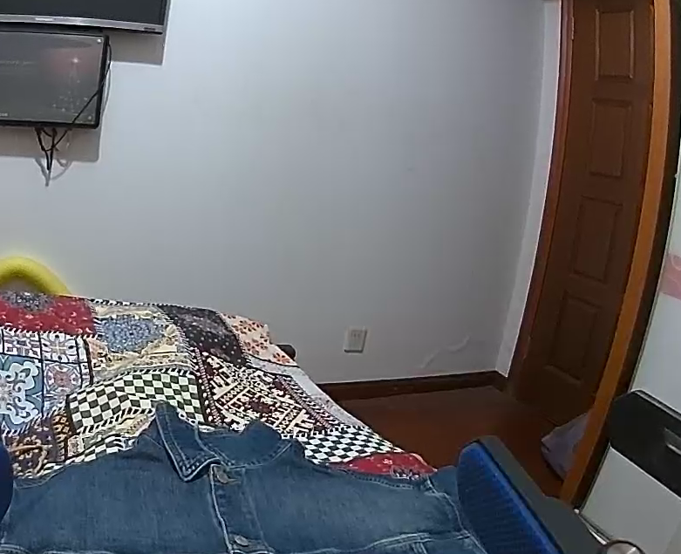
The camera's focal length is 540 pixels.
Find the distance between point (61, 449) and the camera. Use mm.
597 mm.

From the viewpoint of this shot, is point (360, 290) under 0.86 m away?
No.

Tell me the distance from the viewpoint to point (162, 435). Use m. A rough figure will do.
0.56 m.

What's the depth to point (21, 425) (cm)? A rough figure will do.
65 cm.

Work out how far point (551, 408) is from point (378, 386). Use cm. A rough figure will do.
79 cm.

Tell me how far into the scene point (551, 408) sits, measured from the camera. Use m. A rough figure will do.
2.20 m.

